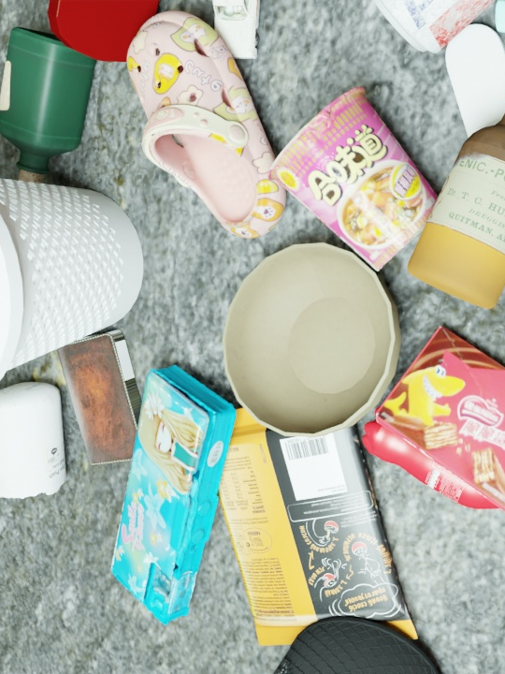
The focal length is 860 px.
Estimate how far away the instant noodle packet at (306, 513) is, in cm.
74.7
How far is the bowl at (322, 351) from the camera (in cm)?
68.6
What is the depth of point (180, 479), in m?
0.759
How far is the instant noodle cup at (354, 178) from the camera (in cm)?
64.1
